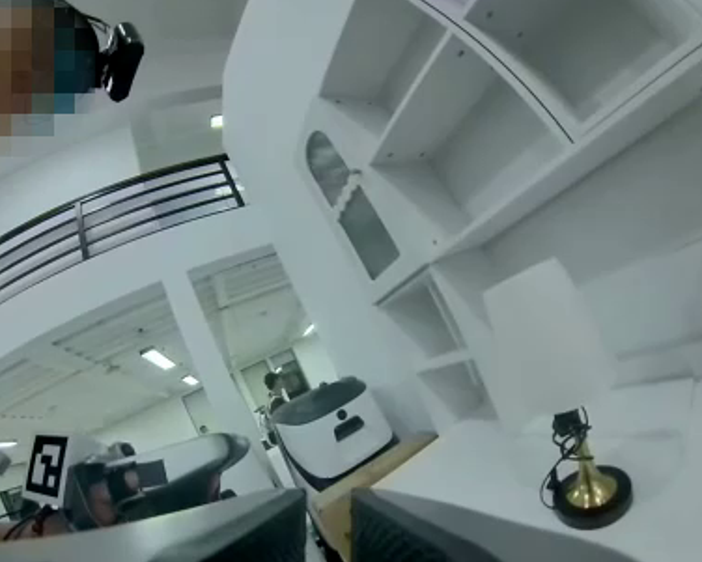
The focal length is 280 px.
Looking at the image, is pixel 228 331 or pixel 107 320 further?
pixel 228 331

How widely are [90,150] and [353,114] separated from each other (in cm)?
387.0

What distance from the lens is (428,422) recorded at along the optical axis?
49.29 inches

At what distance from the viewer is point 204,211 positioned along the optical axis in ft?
8.34

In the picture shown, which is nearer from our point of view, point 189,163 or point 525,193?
point 525,193

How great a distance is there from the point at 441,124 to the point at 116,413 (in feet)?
17.46

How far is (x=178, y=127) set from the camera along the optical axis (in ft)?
11.65

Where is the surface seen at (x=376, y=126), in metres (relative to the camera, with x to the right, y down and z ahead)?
(0.086, -0.493, 0.885)

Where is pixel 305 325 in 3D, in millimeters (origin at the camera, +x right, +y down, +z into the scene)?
(-625, 604, 3806)

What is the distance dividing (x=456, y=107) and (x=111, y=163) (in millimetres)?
3821

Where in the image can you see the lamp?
[577, 434]

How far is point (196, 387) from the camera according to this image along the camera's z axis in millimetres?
3903

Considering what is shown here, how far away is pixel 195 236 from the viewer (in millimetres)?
2168

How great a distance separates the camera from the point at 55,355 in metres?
1.92

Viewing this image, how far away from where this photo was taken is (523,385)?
0.33m

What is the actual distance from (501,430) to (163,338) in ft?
11.80

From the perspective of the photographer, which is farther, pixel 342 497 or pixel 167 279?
pixel 167 279

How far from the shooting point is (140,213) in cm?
231.2
